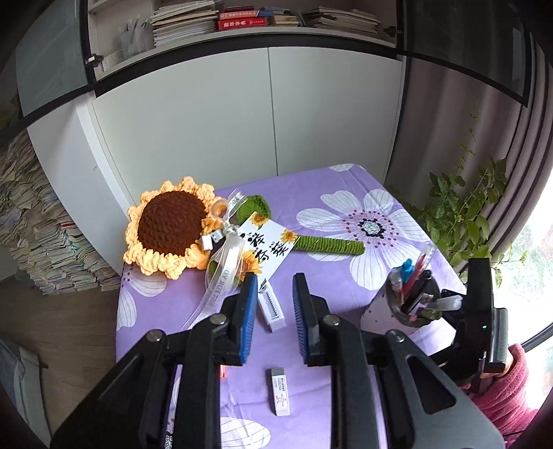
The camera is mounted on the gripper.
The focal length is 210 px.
Tell me: the table near column 328, row 193 or the pen holder near column 411, row 304, which is nearer the camera?
Going with the pen holder.
Tell me: the white toothed strip near column 271, row 309 or the green stem near column 328, row 245, which is nearer the camera?
Going with the white toothed strip.
Tell me: the white eraser near column 280, row 390 or the crocheted sunflower near column 169, row 227, which is nearer the camera?
Going with the white eraser.
Tell me: pixel column 324, row 164 or pixel column 362, row 214, which is nearer the camera?
Going with pixel column 362, row 214.
Tell me: pixel column 246, row 232 or pixel column 380, row 66, which is nearer the camera?
Going with pixel column 246, row 232.
